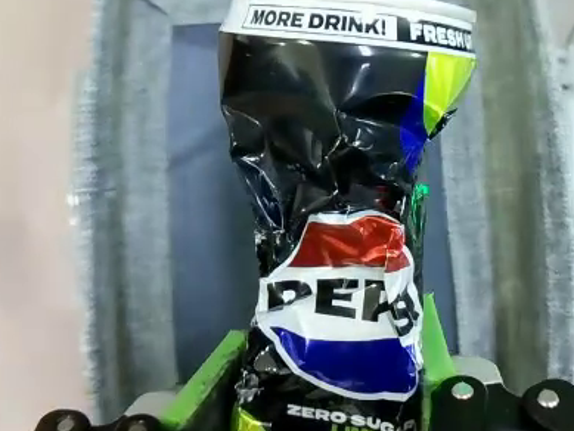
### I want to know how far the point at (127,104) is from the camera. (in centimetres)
about 28.1 centimetres

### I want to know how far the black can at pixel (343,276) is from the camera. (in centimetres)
about 11.3 centimetres

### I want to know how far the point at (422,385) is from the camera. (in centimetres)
about 11.5 centimetres

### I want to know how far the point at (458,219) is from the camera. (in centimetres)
about 30.5 centimetres

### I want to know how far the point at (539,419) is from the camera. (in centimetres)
about 9.4 centimetres

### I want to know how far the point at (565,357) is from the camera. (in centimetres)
about 22.8 centimetres

